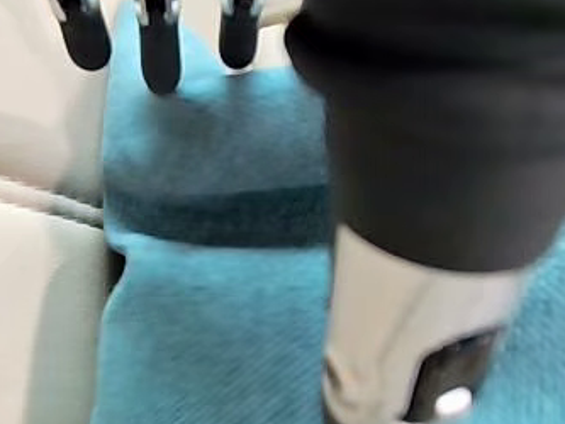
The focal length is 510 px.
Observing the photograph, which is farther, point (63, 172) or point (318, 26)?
point (63, 172)

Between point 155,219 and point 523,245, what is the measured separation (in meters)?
0.135

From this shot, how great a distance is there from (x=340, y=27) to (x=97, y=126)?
0.625 feet

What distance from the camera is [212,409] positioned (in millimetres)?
143

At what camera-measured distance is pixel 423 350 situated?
74 millimetres

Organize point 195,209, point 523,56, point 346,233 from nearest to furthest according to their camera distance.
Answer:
1. point 523,56
2. point 346,233
3. point 195,209

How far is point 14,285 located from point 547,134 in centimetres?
17.9

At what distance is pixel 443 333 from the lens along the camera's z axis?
0.072 m

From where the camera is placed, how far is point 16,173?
182 mm

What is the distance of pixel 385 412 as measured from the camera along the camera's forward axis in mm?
84

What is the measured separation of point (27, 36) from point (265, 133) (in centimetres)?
10.4

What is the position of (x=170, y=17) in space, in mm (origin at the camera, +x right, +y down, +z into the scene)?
(-38, -66, 167)

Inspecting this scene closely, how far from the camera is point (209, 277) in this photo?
159 millimetres

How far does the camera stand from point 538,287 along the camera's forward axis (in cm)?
14.1

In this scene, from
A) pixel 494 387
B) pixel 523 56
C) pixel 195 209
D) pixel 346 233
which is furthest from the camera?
pixel 195 209

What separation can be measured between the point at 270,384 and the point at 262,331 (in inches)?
0.55

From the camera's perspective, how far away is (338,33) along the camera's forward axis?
55mm

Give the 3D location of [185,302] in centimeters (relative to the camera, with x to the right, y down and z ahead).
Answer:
(-3.0, 2.8, 15.7)

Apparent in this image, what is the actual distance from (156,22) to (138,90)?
0.047 metres

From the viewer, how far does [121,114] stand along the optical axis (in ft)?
0.672

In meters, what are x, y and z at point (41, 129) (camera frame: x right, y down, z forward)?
(-0.096, -0.033, 0.192)

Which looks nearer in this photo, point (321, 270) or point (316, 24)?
point (316, 24)

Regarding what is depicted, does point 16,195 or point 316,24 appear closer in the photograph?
point 316,24
